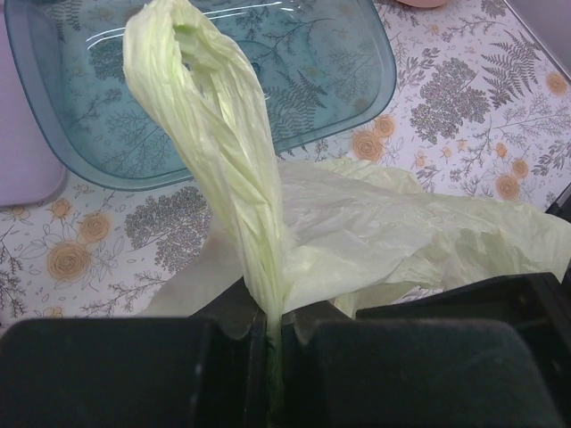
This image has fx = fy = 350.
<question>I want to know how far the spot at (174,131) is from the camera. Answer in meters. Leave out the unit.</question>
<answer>0.09</answer>
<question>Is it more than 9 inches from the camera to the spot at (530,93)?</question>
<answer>Yep</answer>
